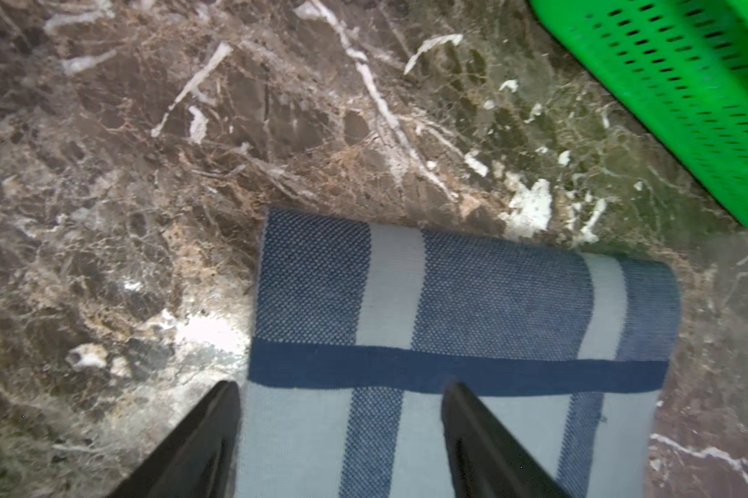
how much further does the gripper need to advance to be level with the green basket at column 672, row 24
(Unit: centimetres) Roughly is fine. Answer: 10 centimetres in the pointing direction.
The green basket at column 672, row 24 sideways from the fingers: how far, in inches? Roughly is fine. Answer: Probably 6 inches to the right.
